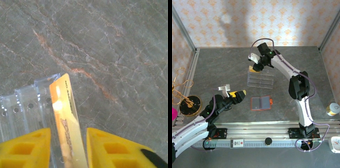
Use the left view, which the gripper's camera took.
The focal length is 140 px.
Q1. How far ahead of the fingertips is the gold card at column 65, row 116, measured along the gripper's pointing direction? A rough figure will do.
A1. 2 centimetres.

